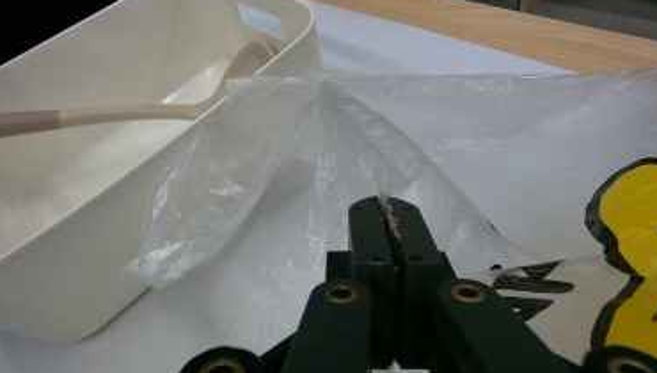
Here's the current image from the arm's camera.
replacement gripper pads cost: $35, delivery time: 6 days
Judging from the image, how far is the surface at (650,22) from the bag near (464,150)? In cm, please.
Answer:
141.5 cm
Depth of the surface at (602,261) from the viewer? In cm, please.
Answer:
20.2 cm
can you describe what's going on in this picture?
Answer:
a dark gripper with its jaws closed is pinching a piece of clear, crinkly plastic that has a yellow and black print on it. to the left there's an off-white plastic bin with a beige spoon-like utensil resting in it.
How far does the surface at (593,269) sit from the surface at (604,359)? In cm, please.
Answer:
17.9 cm
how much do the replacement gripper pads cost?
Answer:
the replacement gripper pads cost $35.
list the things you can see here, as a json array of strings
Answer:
["off-white plastic bin", "beige spoon-like utensil", "clear plastic bag with yellow and black print", "dark gripper"]
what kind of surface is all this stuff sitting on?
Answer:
it's on a white surface, with some light wood visible behind it.
